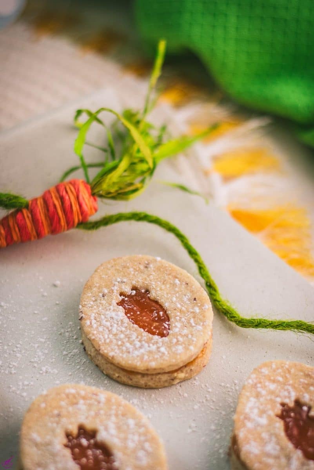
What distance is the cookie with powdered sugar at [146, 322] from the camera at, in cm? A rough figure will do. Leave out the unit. 26
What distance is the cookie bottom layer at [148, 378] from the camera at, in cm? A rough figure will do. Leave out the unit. 25
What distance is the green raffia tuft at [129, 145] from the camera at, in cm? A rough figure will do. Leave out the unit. 32
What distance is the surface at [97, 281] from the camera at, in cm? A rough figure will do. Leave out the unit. 27
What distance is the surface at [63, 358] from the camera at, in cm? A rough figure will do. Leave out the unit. 26
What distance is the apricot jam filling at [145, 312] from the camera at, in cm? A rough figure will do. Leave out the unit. 26
